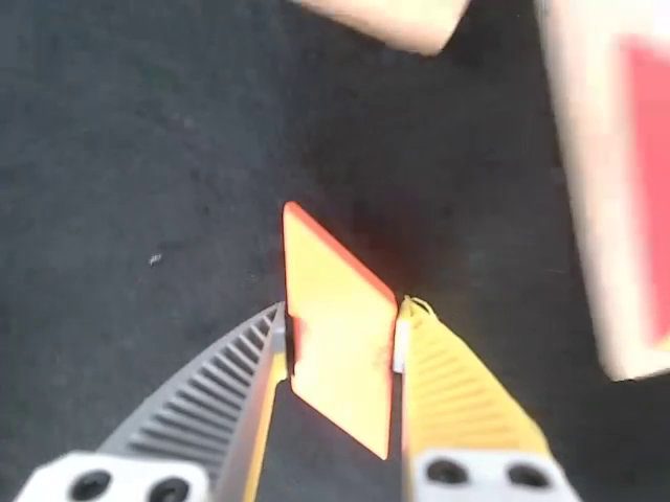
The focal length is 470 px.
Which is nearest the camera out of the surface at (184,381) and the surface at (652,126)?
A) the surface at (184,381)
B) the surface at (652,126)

A) the surface at (184,381)

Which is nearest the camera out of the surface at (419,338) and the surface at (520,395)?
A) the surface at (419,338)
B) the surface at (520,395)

A) the surface at (419,338)

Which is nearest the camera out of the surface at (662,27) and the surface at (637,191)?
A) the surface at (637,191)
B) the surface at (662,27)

B) the surface at (662,27)

